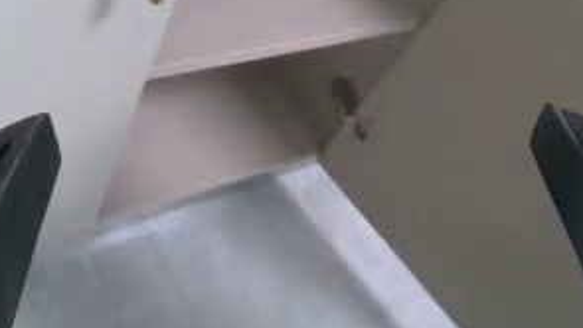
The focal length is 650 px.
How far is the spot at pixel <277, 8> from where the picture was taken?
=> 68.0 centimeters
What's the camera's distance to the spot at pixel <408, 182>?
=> 89.8 centimeters
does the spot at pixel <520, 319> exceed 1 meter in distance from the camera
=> no
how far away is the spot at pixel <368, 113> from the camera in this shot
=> 90.5 centimeters
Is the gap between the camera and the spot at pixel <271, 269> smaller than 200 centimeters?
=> yes
